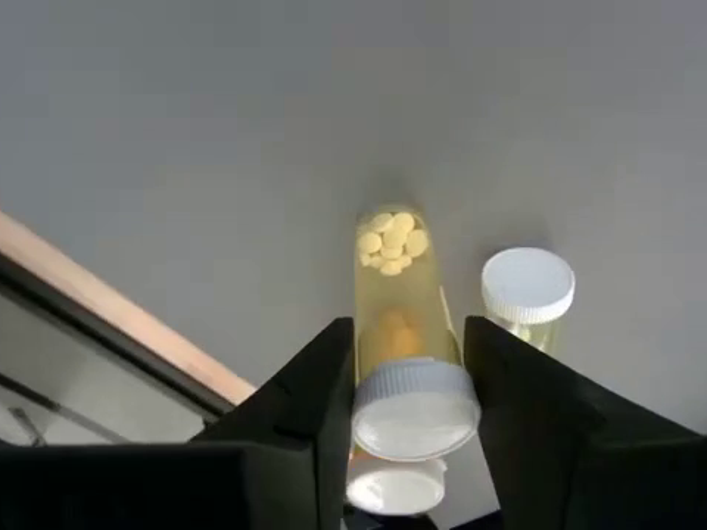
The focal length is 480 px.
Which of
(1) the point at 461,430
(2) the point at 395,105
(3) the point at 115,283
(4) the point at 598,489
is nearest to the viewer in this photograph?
(4) the point at 598,489

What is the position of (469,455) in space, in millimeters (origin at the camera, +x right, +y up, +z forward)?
(54, -89, 221)

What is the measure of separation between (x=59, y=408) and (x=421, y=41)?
22.2cm

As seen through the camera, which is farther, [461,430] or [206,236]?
[206,236]

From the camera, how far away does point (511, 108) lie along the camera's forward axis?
0.12 meters

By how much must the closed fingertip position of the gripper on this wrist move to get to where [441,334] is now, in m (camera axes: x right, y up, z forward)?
(0.003, 0.004, -0.009)

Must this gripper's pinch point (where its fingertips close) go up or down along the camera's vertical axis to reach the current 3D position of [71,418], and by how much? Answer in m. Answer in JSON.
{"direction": "down", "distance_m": 0.054}

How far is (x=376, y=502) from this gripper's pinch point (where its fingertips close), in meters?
0.05

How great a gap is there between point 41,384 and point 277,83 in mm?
178

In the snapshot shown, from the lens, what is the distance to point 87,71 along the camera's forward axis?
0.12 meters

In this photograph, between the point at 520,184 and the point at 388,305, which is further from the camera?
the point at 520,184

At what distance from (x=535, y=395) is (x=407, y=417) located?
0.03m

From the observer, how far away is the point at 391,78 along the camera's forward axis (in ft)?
0.38

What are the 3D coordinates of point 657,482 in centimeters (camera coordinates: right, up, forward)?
(3.0, -2.2, 4.6)

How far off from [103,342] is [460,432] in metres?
0.15

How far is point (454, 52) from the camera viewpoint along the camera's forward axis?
111 millimetres

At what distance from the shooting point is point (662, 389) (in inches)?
7.11

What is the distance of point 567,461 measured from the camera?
62mm

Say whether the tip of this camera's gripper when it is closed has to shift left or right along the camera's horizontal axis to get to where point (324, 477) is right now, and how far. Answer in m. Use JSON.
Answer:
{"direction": "left", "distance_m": 0.019}

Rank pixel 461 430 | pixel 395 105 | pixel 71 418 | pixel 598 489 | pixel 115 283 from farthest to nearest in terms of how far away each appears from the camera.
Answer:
pixel 71 418 > pixel 115 283 > pixel 395 105 > pixel 461 430 > pixel 598 489

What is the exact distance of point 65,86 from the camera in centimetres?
12.4

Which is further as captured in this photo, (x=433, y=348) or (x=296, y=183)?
(x=296, y=183)

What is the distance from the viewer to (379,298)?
11.5 cm

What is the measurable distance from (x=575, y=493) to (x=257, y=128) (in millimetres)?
108

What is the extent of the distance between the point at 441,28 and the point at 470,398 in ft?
0.27

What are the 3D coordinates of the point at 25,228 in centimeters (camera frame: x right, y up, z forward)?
(-10.4, 1.2, 15.6)

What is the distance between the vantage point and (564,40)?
0.11 meters
